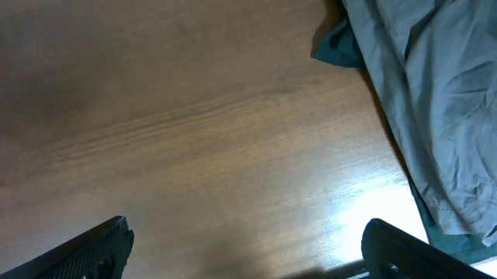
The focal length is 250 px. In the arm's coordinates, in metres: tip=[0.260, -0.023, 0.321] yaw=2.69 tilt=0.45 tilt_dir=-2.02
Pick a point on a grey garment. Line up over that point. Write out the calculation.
Grey garment: at (427, 39)
Spot straight below the gripper: (247, 163)
Gap right in the image: about 0.249 m
Gap up in the image: about 0.181 m
Image right, in the arm's axes = (cos(yaw), sin(yaw)) = (cos(2.69), sin(2.69)) = (-0.900, 0.436)
Image up, in the arm's axes = (-sin(yaw), cos(yaw)) = (-0.436, -0.900)
Move = gap right * image right + gap up * image up = 0.249 * (-0.900, 0.436) + 0.181 * (-0.436, -0.900) = (-0.303, -0.054) m
Goal = tip + move = (0.260, -0.023) + (-0.303, -0.054) = (-0.043, -0.077) m
Length of the move = sqrt((-0.303)^2 + (-0.054)^2) = 0.308 m
Lined up before the move (within 0.02 m)? 0.308 >= 0.02, so no
